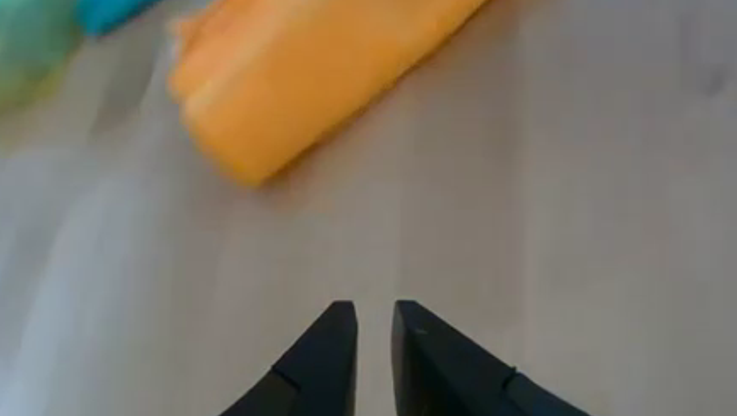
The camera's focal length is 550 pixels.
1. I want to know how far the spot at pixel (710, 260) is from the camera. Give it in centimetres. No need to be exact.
about 18 cm
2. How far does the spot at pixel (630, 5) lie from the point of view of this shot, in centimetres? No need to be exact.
about 23 cm
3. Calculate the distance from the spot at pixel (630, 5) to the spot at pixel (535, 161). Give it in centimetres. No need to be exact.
about 7 cm
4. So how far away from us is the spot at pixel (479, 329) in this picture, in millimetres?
about 197 mm
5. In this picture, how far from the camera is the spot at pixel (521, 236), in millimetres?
about 206 mm
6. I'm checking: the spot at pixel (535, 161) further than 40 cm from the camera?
no
